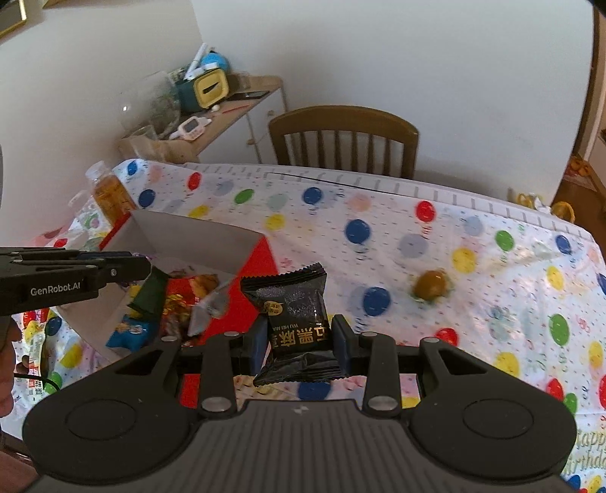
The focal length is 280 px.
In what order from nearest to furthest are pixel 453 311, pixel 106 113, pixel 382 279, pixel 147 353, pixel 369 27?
pixel 147 353, pixel 453 311, pixel 382 279, pixel 106 113, pixel 369 27

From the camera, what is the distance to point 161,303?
1.249 ft

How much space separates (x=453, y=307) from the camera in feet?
1.10

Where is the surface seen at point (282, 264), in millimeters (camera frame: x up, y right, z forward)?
(-17, -27, 431)

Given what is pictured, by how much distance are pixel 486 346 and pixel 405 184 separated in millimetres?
337

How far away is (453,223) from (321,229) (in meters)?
0.23

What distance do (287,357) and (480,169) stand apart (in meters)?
1.22

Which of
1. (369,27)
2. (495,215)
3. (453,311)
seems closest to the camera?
(453,311)

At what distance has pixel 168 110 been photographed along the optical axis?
813 mm

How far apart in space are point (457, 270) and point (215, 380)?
397 millimetres

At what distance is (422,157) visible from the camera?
3.528 ft

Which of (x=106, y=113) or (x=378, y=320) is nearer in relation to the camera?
(x=378, y=320)

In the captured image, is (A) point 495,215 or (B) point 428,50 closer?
(A) point 495,215

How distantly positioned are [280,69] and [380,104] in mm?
431

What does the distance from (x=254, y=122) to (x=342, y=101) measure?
0.38 m

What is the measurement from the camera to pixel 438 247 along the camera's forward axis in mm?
406

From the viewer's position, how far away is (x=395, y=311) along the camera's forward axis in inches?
13.77

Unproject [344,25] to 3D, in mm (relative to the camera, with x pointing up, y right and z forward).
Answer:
(821, 159, 771)

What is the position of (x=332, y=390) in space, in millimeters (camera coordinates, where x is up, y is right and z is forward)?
(-156, 36, 296)

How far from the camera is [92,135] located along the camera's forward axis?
65.7 cm

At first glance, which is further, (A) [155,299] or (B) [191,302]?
(A) [155,299]

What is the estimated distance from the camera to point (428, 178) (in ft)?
3.73

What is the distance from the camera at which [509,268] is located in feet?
1.16
